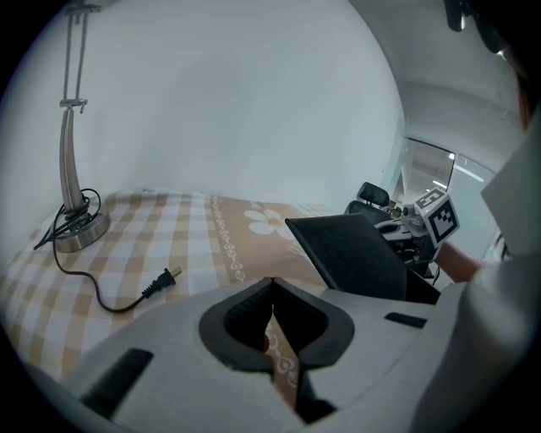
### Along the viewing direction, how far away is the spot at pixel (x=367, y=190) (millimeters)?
Somewhere near 1026 millimeters.

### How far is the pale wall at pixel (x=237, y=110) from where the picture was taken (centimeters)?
I'd estimate 33.3 centimeters.

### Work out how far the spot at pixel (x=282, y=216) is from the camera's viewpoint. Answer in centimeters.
It's roughly 45.3 centimeters from the lens.

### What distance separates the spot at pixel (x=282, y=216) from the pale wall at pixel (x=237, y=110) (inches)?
approx 15.3 inches

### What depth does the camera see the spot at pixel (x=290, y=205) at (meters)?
Its depth is about 0.588 meters.

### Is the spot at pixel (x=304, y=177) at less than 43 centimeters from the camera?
No

